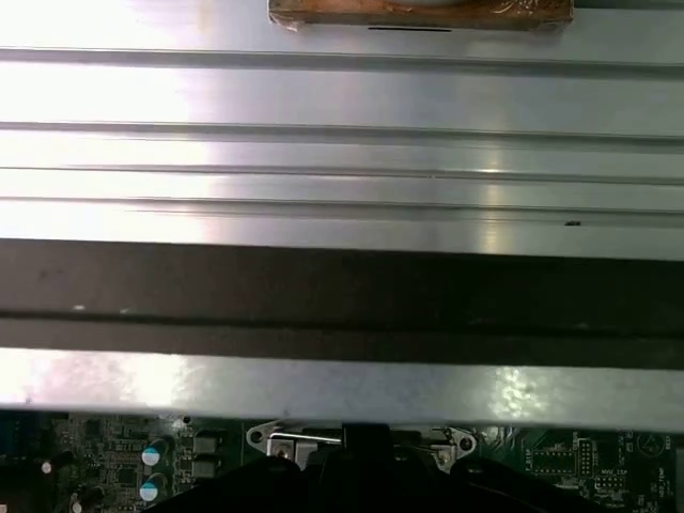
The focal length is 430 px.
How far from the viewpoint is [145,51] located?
0.22 metres

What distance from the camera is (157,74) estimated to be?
22.5cm

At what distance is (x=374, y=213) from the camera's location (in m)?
0.23

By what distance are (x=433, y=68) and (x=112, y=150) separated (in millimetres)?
177

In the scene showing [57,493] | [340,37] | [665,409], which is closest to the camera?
[665,409]

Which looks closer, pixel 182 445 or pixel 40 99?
pixel 182 445

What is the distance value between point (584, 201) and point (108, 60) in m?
0.27

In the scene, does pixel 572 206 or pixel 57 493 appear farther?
pixel 572 206

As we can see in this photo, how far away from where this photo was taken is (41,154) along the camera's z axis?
227 mm

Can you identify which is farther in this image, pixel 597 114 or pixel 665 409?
pixel 597 114

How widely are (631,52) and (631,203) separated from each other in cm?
8.1

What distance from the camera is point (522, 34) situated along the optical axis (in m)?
0.23

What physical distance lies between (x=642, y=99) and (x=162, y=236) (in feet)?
0.88

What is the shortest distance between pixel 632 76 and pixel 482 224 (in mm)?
113

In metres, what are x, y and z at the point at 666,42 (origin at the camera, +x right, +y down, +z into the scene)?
(0.176, -0.118, 0.226)

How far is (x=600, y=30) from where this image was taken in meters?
0.23

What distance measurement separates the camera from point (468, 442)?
7.51 inches

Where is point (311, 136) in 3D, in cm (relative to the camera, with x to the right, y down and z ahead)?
(-1.5, -6.6, 22.6)

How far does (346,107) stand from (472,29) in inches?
3.13

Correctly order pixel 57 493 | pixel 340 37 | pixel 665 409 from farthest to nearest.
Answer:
pixel 340 37, pixel 57 493, pixel 665 409

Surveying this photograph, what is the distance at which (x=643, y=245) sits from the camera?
229 mm

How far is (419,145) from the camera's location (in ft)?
0.74

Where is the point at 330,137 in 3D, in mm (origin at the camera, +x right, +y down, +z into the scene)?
(-5, -66, 226)
